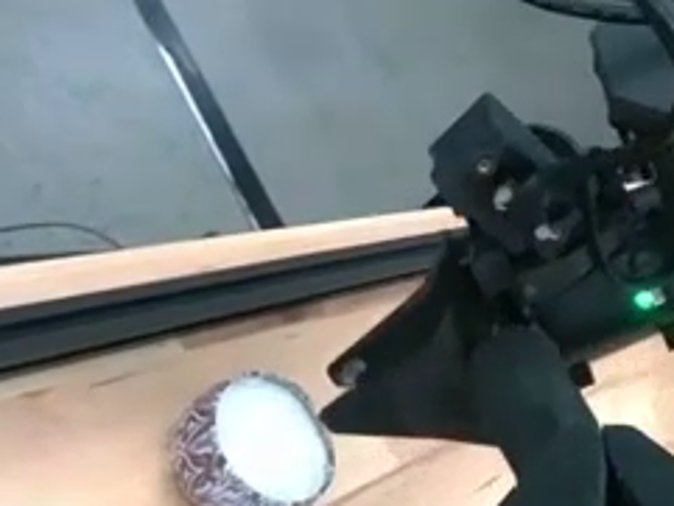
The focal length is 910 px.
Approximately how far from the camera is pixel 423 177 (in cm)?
228.6

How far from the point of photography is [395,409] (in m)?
0.362

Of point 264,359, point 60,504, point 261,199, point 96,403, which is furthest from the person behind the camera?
point 261,199

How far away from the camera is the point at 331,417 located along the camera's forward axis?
375mm

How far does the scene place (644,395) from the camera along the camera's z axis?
2.137 ft

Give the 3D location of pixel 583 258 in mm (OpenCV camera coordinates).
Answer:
(93, 2, 333)

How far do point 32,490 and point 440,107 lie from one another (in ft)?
7.455

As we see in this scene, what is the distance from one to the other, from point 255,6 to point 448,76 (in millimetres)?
669

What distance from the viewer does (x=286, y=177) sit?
1.952 m

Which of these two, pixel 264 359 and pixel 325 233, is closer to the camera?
pixel 264 359

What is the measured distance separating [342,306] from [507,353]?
0.695 ft

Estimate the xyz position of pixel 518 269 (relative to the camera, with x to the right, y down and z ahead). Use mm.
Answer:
(69, 6, 338)

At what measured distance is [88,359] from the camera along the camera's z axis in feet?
1.273

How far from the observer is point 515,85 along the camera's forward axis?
9.603 feet

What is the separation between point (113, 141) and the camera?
171.4 cm

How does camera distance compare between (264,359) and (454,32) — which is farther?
(454,32)

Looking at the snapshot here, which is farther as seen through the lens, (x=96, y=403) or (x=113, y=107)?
(x=113, y=107)

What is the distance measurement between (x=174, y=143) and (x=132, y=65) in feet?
0.605

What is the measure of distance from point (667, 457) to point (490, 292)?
263 millimetres

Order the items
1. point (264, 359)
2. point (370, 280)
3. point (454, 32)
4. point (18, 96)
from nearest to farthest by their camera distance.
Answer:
point (264, 359) → point (370, 280) → point (18, 96) → point (454, 32)

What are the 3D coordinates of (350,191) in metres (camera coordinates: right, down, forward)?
(0.039, -0.135, 2.069)

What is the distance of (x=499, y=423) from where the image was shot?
289mm

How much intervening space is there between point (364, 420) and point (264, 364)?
0.087 m
